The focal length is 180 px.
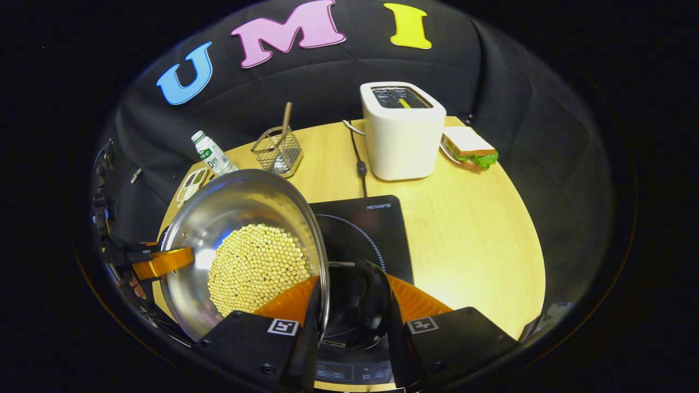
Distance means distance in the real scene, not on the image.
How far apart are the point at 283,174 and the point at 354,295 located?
1.086ft

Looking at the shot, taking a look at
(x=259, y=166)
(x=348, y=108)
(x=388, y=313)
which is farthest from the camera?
(x=348, y=108)

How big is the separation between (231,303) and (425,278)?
0.28m

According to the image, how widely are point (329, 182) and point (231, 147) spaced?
62.6 centimetres

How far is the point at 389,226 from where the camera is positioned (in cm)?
23.8

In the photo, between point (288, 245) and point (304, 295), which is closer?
point (304, 295)

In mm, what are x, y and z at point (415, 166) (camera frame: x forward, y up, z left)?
(299, 71, -118)

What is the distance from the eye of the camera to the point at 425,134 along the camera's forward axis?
9.18 inches

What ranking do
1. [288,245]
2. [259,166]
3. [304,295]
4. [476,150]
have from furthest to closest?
[259,166]
[476,150]
[288,245]
[304,295]

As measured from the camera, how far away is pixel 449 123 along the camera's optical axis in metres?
0.45

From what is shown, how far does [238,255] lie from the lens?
192 millimetres

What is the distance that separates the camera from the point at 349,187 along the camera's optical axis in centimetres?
35.6

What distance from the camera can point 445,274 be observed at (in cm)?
22.1

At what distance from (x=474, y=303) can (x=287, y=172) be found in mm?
479

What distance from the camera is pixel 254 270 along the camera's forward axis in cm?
17.7

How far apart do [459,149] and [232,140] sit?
84.2cm

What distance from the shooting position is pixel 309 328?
0.208 feet

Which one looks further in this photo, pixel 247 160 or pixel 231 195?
pixel 247 160

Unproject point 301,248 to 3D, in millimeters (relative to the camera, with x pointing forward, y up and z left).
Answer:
(185, -61, 56)

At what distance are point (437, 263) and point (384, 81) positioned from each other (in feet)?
2.19

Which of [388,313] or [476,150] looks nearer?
[388,313]

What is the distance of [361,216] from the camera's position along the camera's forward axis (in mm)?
254

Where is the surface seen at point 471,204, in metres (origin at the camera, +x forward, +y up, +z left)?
(0.281, -0.010, -0.231)
